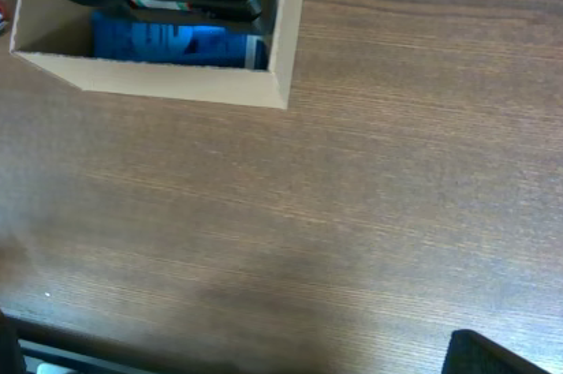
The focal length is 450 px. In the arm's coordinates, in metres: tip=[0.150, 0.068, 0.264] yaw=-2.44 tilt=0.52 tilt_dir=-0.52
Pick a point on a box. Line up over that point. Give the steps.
Box: pixel (52, 32)
Spot straight below the gripper: (301, 246)
Offset right in the picture ≈ -0.198 m
Offset up in the picture ≈ 0.174 m
Picture right, in the arm's axes = (cos(yaw), sin(yaw)) = (cos(-2.44), sin(-2.44)) = (-0.764, -0.645)
Picture up, in the arm's axes = (-sin(yaw), cos(yaw)) = (0.645, -0.764)
Move = offset right × picture right + offset up × picture up = -0.198 × (-0.764, -0.645) + 0.174 × (0.645, -0.764) = (0.264, -0.005) m
Target = tip + move = (0.150, 0.068) + (0.264, -0.005) = (0.414, 0.063) m
Distance to move = √(0.264² + (-0.005)²) = 0.264 m
Lined up to begin with (within 0.02 m)? 0.264 ≥ 0.02, so no
